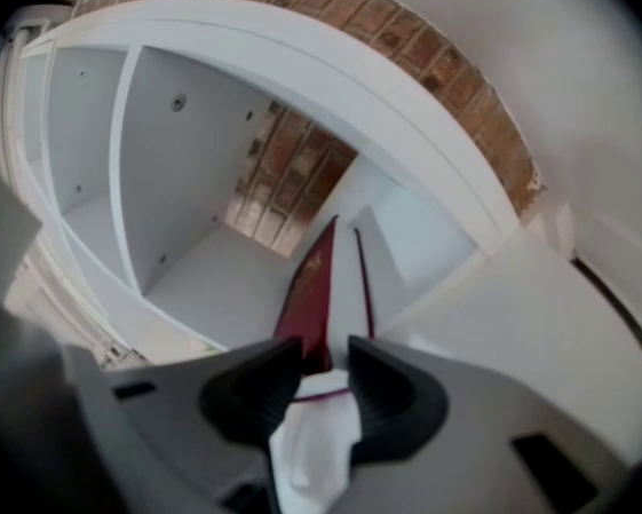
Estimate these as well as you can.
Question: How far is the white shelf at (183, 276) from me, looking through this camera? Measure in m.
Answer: 0.196

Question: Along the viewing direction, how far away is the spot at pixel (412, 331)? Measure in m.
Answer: 0.108

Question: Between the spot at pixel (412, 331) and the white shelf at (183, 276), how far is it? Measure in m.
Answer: 0.266

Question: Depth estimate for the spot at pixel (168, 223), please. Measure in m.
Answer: 0.150

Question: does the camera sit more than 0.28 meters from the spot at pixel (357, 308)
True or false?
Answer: false

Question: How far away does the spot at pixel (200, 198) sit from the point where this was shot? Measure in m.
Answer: 0.190

